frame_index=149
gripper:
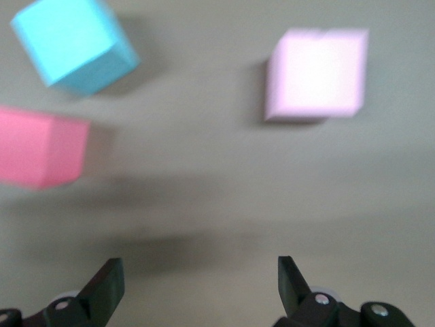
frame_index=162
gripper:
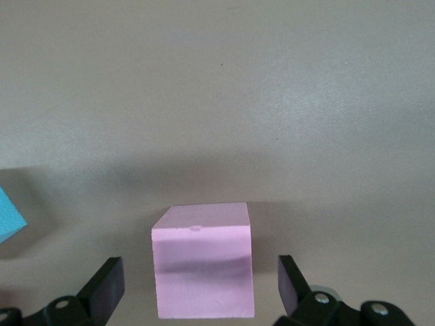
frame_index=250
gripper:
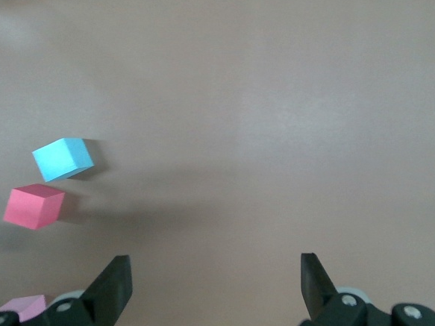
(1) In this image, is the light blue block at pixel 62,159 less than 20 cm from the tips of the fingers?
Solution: no
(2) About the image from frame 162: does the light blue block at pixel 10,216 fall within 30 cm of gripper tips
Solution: yes
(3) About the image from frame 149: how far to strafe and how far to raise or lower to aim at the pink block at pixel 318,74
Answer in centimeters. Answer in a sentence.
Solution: The move is 8.9 cm right and 12.5 cm up.
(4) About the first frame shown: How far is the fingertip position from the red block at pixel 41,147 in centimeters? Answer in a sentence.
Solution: It's 16.1 cm.
